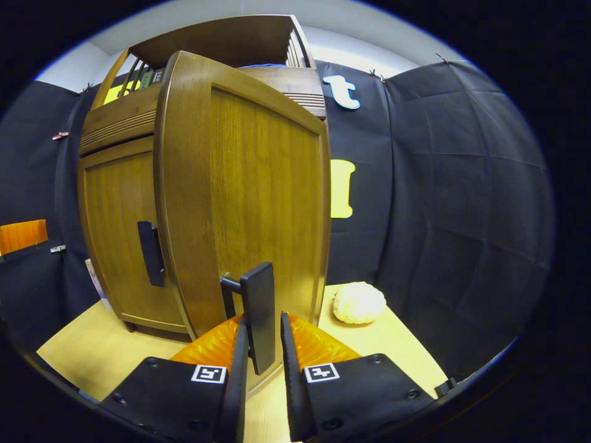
Operator: Estimate the distance that separates pixel (343, 143) and the white lumpy ball near (358, 303). Answer in centimetres.
Robot: about 82.4cm
Operator: Can you tell how far pixel (343, 143) is from the camera? Answer in centimetres.
Robot: about 91.6cm
Operator: Depth-wise, which is further back, the white lumpy ball near (358, 303) or pixel (143, 166)?
Robot: the white lumpy ball near (358, 303)
Operator: Tell which is farther away: pixel (135, 204) or pixel (209, 235).
Robot: pixel (135, 204)
Operator: does pixel (261, 227) exceed 9cm in distance from the camera
Write 1 for yes and 0 for no.
Robot: 1
